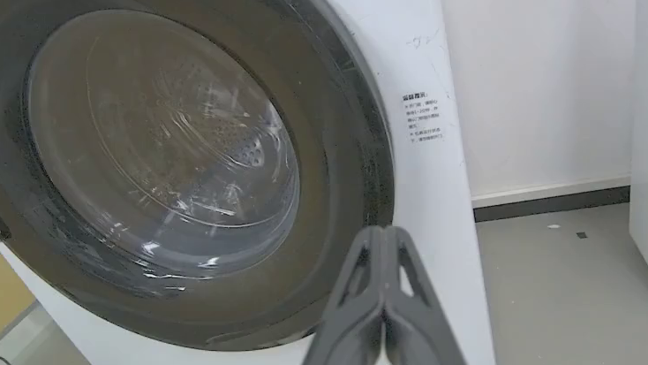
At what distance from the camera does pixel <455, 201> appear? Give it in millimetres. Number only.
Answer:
425
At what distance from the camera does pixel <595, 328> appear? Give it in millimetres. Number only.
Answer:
660
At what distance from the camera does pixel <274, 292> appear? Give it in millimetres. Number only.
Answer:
498
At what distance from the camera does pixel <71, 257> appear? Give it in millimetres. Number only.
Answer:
558
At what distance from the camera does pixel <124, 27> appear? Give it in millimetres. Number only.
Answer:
448
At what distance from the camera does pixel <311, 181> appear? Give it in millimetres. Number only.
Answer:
427
